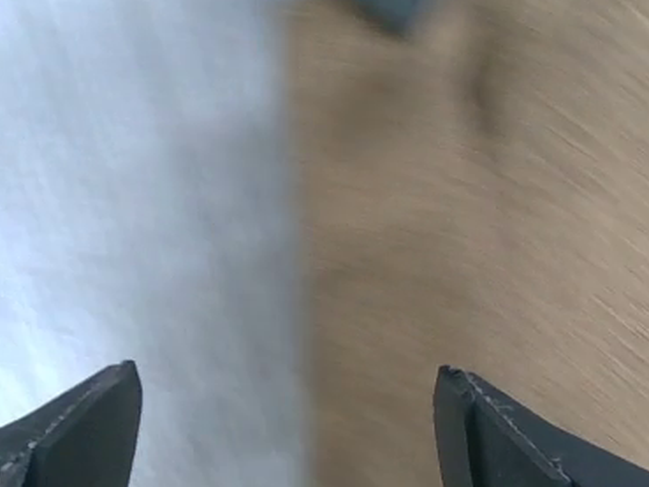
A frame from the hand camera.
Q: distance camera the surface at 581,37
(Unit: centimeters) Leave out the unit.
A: 21.6
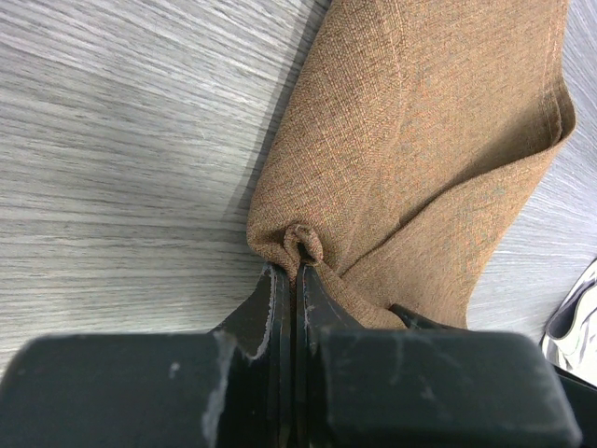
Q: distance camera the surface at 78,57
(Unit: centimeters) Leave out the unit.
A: 9.7
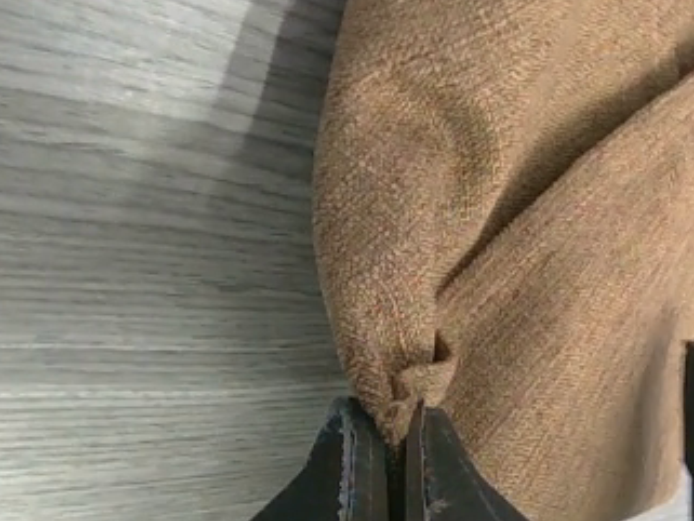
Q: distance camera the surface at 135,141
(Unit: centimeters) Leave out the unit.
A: 14.7
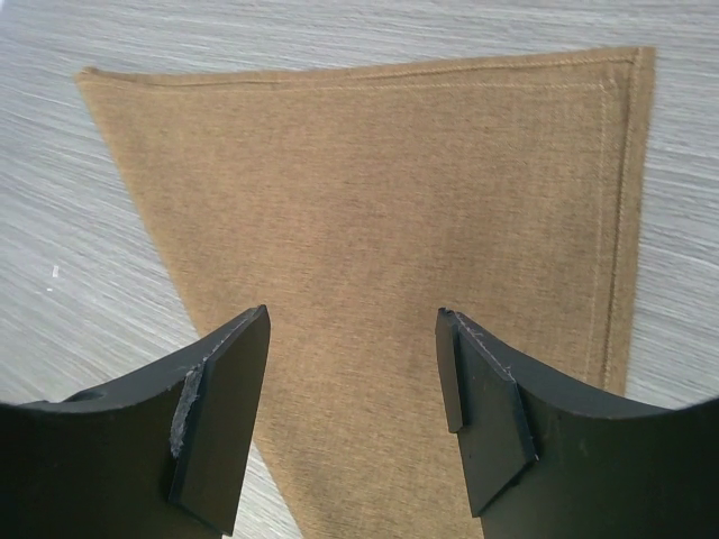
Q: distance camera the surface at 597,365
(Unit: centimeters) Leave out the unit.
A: 23.5
